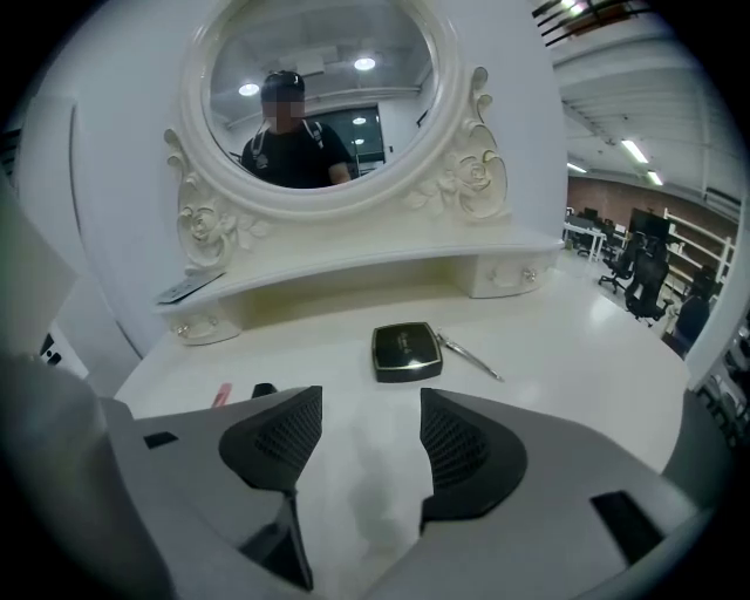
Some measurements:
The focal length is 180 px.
**How long would a straight line from the lipstick @ (x=264, y=389) to the compact @ (x=407, y=352) be (centimetres)? Tell me briefly.**
14.1 cm or so.

**Quick one: is the compact under 4 cm wide?**
No.

**Could you estimate how far the lipstick is from the camera (centimetres)? Tell me briefly.**
Somewhere near 14.2 cm.

